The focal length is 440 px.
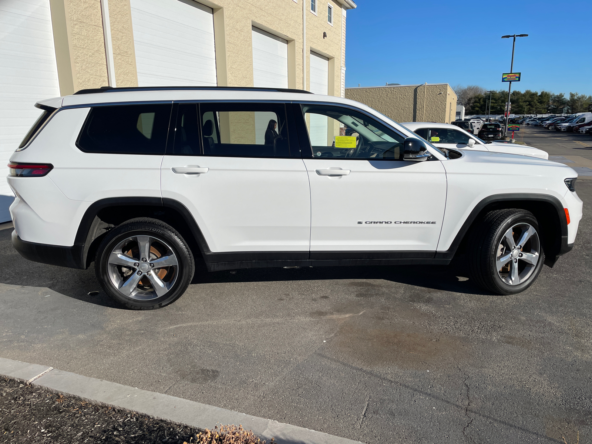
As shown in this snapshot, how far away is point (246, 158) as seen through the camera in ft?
12.6

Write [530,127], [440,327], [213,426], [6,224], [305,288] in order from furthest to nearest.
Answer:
1. [530,127]
2. [6,224]
3. [305,288]
4. [440,327]
5. [213,426]

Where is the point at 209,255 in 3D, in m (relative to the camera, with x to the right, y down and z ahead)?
(-0.79, 0.30, 3.99)

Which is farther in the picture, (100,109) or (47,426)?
(100,109)

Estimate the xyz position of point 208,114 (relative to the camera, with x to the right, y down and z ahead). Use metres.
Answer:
(-0.79, -0.97, 3.96)

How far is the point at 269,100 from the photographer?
3.99 m

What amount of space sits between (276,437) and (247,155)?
234 cm

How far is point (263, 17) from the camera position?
549 inches

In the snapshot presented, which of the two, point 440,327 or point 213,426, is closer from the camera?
point 213,426

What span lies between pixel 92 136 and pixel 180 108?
2.62 ft

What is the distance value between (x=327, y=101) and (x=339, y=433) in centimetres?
279

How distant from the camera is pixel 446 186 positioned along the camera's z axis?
395cm

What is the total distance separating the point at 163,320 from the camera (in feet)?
12.8

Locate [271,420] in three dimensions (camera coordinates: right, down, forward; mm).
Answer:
(-140, 1112, 2461)

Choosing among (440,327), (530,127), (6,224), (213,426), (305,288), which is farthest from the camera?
(530,127)

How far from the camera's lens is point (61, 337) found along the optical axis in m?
3.61

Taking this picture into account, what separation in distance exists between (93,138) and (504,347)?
3.80 meters

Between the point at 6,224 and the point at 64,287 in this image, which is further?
the point at 6,224

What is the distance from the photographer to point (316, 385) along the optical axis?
288 centimetres

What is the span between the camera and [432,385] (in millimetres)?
2871

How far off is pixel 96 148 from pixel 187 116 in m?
0.83

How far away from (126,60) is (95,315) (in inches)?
260

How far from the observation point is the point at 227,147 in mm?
3906
